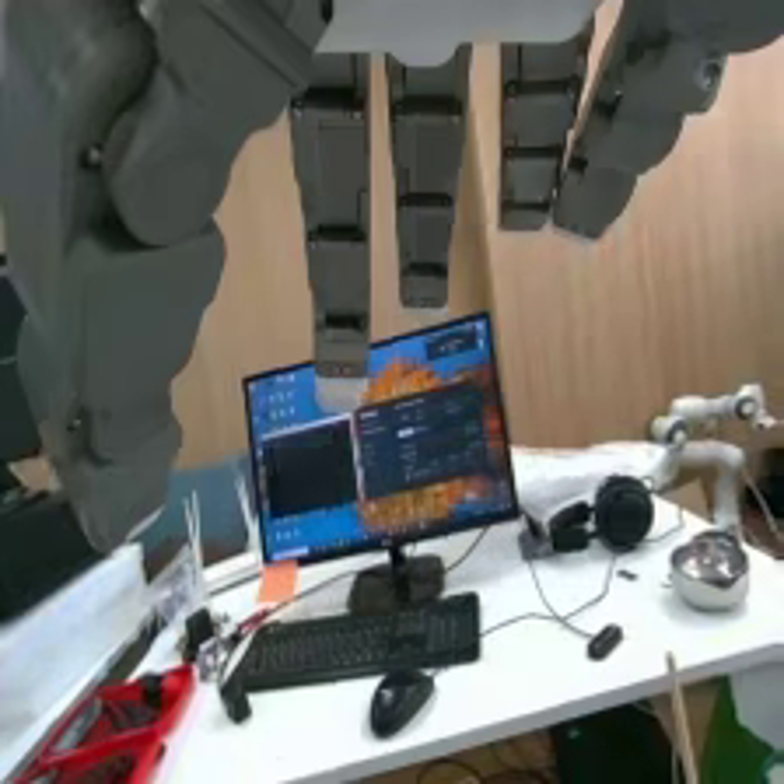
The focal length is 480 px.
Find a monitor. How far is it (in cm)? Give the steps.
Position in the image: (421, 453)
Edges: (254, 460), (503, 423)
Span in the image = sqrt((503 - 254)^2 + (460 - 423)^2) = 252 px
Actual span ≈ 53.2 cm
Distance = focal length * actual span / span in the image = 480 * 53.2 / 252 = 101.3 cm
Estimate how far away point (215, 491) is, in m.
2.387
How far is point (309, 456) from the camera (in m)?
1.023
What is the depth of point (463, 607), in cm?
85.8
